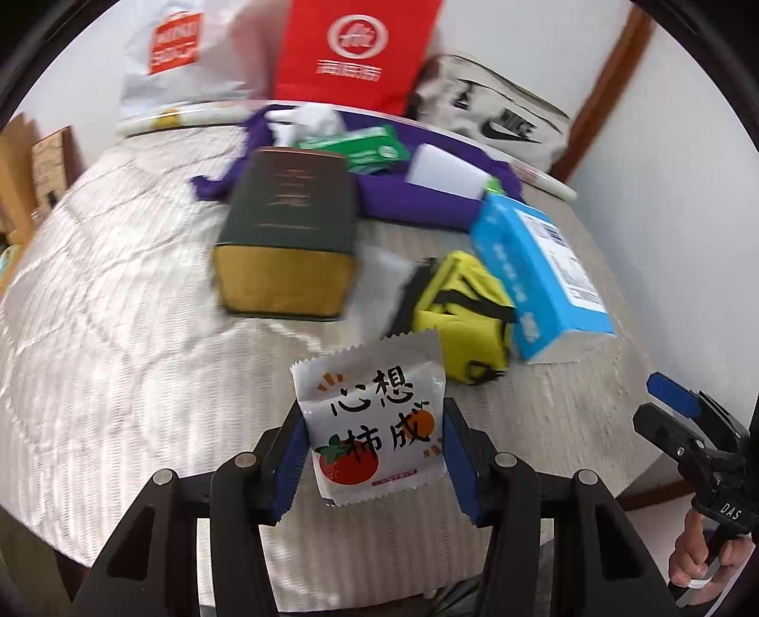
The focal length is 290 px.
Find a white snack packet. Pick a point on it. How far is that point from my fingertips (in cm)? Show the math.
Where the fingertips would meet: at (374, 405), depth ≈ 13.1 cm
White snack packet: at (370, 403), depth ≈ 10.0 cm
Forward = object depth - fingertip depth = 10.0 - 13.1 = -3.1 cm
Right of the fingertips ≈ -0.1 cm
Down from the fingertips ≈ -0.9 cm
Straight-line distance = √(forward² + right² + down²) = √((-3.1)² + (-0.1)² + (-0.9)²) = 3.2 cm
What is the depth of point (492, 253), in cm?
25.2
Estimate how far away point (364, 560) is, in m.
0.119
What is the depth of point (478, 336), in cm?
17.0
